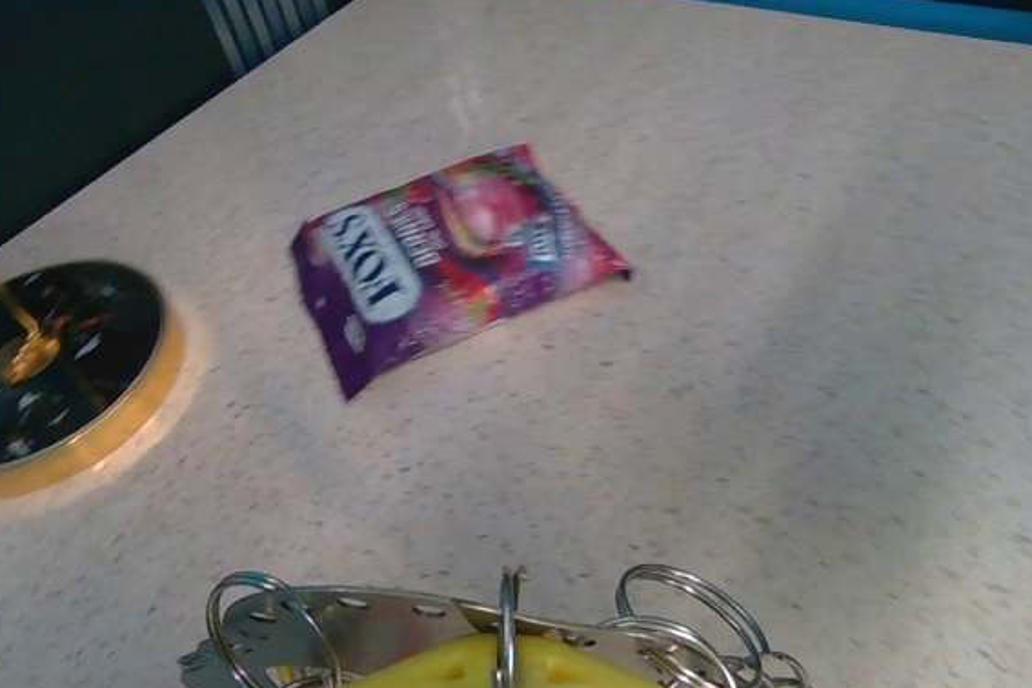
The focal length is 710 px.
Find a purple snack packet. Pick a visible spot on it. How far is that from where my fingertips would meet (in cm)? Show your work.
Where the fingertips would meet: at (506, 678), depth ≈ 9.3 cm
Purple snack packet: at (450, 253), depth ≈ 37.3 cm
Ahead = object depth - fingertip depth = 37.3 - 9.3 = 28.0 cm
Right of the fingertips ≈ -2.6 cm
Down from the fingertips ≈ -12.0 cm
Distance = sqrt(ahead^2 + right^2 + down^2) = sqrt(28.0^2 + (-2.6)^2 + (-12.0)^2) = 30.6 cm
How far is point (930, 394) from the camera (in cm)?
31.9
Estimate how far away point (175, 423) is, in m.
0.36
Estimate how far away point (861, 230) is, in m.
0.39
